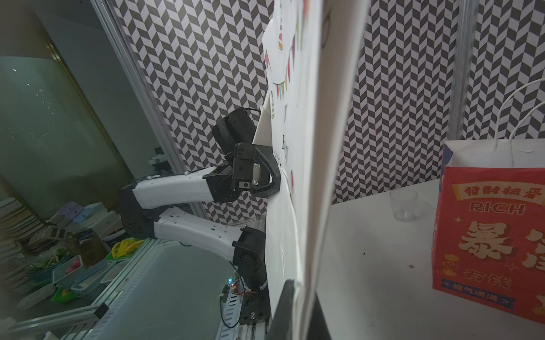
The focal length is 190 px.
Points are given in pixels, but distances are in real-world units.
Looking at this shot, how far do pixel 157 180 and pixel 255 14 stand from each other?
49.2cm

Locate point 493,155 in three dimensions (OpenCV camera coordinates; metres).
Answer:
(0.339, -0.035, 0.312)

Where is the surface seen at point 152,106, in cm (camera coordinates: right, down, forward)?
(-42.1, -21.0, 59.7)

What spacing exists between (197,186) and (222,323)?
0.294 meters

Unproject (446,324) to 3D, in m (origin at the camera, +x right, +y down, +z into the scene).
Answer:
(0.286, 0.247, 0.342)

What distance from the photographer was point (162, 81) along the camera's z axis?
592 mm

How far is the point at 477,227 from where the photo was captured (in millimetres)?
301

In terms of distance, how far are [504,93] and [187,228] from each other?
2.910ft

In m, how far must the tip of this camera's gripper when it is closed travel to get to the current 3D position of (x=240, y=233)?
0.365

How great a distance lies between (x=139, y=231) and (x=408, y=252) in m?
0.630

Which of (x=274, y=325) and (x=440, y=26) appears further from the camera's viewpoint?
(x=440, y=26)

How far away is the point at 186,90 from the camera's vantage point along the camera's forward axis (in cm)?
60.4

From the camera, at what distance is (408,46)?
591 millimetres

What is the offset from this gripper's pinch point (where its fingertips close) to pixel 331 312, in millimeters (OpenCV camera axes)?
(88, 210, 302)

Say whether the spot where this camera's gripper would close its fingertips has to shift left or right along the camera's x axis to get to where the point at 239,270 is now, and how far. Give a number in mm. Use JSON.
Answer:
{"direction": "left", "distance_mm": 110}

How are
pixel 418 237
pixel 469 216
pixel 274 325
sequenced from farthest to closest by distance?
pixel 418 237 > pixel 469 216 > pixel 274 325

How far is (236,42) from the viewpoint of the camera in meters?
0.560

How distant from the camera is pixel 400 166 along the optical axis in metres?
0.747

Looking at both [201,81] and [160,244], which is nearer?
[201,81]

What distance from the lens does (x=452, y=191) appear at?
0.988 feet

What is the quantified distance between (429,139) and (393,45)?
1.114 ft

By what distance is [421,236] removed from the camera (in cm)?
51.5

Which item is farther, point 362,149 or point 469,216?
point 362,149

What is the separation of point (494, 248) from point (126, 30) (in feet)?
3.113

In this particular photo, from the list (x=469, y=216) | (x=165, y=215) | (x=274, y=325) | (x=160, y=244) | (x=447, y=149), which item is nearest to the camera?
(x=274, y=325)

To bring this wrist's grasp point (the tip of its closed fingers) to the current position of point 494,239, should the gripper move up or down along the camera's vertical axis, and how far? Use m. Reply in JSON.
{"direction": "down", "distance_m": 0.038}

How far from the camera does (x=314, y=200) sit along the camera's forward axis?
6.6 cm
